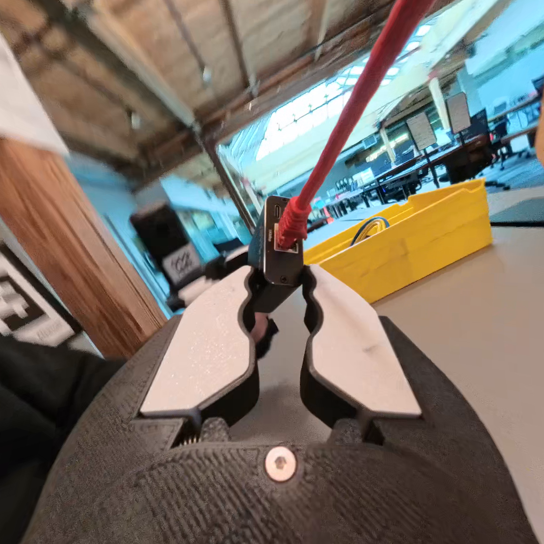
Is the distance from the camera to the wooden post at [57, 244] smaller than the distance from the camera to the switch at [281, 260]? no
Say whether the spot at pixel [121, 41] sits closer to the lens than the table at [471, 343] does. no
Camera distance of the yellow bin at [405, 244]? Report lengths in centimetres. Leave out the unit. 38.4
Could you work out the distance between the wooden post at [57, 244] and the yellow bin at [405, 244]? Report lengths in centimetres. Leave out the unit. 94.9
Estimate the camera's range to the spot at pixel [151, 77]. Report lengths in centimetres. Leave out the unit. 331.0
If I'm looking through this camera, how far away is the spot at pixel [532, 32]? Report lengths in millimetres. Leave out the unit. 4689
